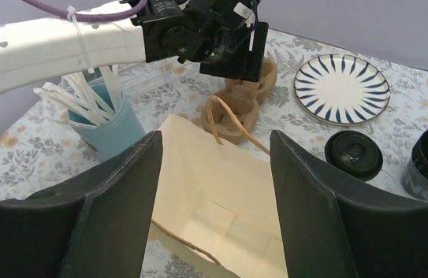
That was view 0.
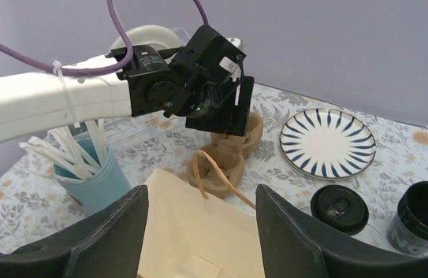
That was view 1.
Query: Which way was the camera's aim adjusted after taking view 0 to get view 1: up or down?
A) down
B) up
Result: B) up
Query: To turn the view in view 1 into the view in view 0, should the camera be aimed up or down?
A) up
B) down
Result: B) down
